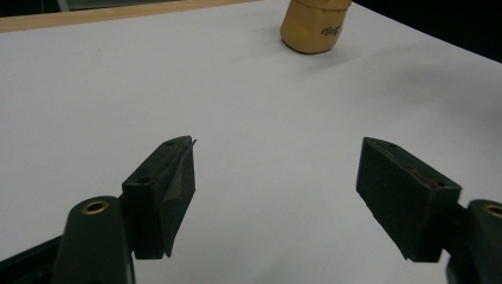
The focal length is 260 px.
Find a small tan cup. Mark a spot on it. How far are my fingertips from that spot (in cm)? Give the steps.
Where the fingertips would meet: at (273, 159), depth: about 11.4 cm
Small tan cup: at (310, 28), depth: about 33.2 cm
Ahead = object depth - fingertip depth = 33.2 - 11.4 = 21.8 cm
Right of the fingertips: about 6.8 cm
Down from the fingertips: about -15.5 cm
Distance = sqrt(ahead^2 + right^2 + down^2) = sqrt(21.8^2 + 6.8^2 + (-15.5)^2) = 27.6 cm
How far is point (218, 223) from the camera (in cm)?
16.9
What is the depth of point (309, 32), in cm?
33.5
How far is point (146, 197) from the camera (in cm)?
6.8
